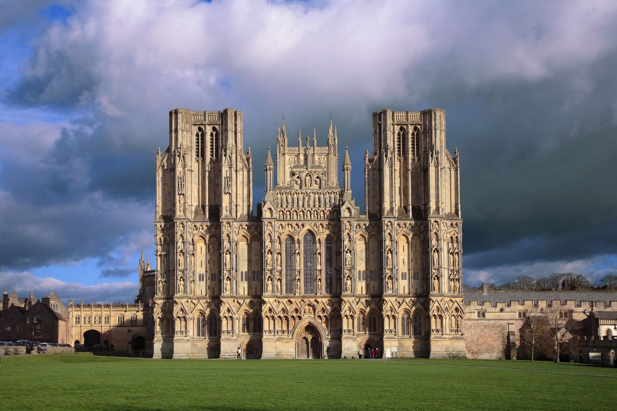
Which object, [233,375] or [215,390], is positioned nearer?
[215,390]

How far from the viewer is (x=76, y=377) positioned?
147 feet

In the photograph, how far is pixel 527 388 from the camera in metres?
38.5

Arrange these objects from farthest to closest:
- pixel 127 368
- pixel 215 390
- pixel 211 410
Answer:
1. pixel 127 368
2. pixel 215 390
3. pixel 211 410

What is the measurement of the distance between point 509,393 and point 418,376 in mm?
13015

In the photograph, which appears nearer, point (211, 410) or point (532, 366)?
point (211, 410)

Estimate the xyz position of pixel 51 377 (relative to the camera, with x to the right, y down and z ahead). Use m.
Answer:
(-14.43, 9.69, 44.78)

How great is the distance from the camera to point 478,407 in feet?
99.8

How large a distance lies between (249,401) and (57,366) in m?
34.1

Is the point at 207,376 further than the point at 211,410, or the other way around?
the point at 207,376

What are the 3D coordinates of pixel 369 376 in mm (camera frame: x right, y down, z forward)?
(3651, 10150, 47312)

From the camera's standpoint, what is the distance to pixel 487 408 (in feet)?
99.4

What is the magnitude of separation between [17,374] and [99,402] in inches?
745

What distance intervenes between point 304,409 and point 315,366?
1272 inches

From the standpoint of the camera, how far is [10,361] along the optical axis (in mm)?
64375

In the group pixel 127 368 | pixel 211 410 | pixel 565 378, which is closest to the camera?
pixel 211 410

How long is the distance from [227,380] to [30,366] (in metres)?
24.7

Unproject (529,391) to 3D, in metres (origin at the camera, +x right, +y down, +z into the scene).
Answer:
(10.18, 8.60, 36.69)

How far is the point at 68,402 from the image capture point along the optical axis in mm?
31953

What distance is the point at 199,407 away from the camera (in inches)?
1186

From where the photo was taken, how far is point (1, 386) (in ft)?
126

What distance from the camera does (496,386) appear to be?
39469 millimetres

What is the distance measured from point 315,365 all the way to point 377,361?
1467cm
